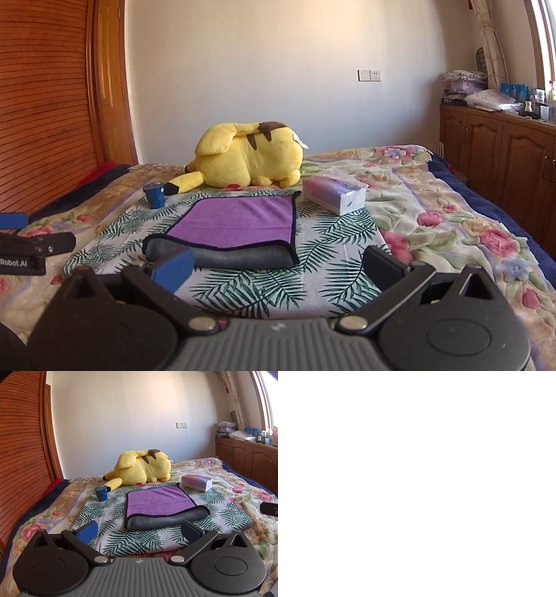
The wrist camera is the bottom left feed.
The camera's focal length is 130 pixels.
Q1. Tell me how wide the yellow plush toy at (140, 468) is. No need to be exact.
A1. About 0.21 meters.

Q2. Where along the depth axis is the small blue cup at (100, 493), counting from the camera? No need to be exact.
A2. About 0.62 meters.

Q3. What is the length of the yellow plush toy at (140, 468) at its widest or tallest, whichever is longer? No need to be exact.
A3. About 0.38 meters.

Q4. Tell me how far into the scene the tissue pack at (196, 482) sits, measured from the camera. No need to be exact.
A4. About 0.61 meters.

Q5. distance the towel at (159, 503) and the palm-leaf cloth at (111, 510)
No need to be exact.
A5. About 0.21 meters.

